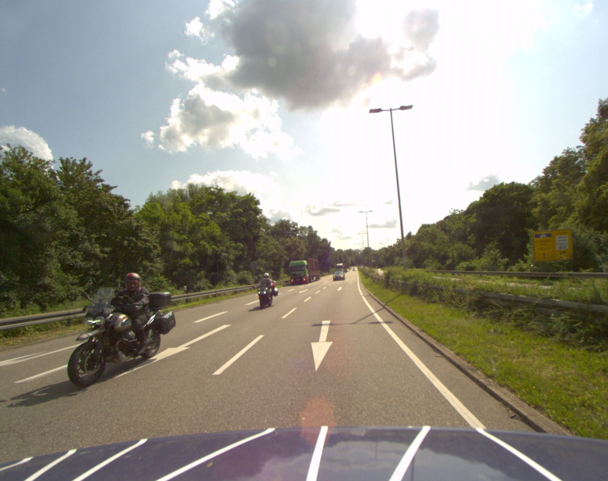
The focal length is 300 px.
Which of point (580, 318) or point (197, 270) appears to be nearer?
point (580, 318)

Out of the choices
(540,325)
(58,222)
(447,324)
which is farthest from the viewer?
(58,222)

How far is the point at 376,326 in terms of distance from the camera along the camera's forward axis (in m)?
8.46

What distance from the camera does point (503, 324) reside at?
6162 mm

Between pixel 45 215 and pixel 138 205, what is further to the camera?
pixel 138 205

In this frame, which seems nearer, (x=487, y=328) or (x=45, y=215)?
(x=487, y=328)

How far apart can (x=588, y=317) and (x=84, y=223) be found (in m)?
21.1

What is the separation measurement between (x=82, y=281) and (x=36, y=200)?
452cm

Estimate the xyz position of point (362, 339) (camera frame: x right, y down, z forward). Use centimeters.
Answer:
(146, 243, 711)

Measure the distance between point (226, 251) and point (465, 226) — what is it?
62.4 metres

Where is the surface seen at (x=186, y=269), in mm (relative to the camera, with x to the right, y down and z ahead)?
(-11636, 3059, 30855)

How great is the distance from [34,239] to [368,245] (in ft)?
126

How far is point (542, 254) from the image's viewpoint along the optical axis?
20.7 meters

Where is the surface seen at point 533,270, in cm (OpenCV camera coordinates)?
(1677, 219, 2071)

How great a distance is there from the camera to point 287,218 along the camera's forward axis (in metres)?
74.2

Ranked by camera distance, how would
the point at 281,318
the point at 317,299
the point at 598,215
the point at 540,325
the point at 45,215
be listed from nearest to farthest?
1. the point at 540,325
2. the point at 281,318
3. the point at 45,215
4. the point at 317,299
5. the point at 598,215

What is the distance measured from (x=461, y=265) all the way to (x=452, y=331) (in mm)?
42534

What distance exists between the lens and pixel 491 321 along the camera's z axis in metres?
6.62

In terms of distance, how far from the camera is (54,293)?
13876mm

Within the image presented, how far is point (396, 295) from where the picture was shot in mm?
15097

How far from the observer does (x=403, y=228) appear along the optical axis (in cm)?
1676

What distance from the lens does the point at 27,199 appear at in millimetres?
12897

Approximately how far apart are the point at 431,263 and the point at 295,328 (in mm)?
60556
